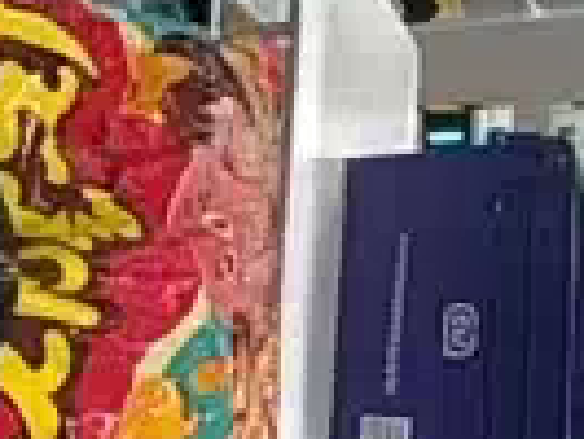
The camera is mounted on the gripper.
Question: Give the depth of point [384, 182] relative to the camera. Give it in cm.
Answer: around 137.1 centimeters

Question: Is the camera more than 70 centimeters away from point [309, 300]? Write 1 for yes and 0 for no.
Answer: 1

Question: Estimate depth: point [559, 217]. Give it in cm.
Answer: around 123.9 centimeters

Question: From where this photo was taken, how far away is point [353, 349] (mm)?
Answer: around 1336 millimeters

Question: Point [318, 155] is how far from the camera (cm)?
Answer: around 132.8 centimeters

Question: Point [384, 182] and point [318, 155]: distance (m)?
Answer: around 0.110 meters

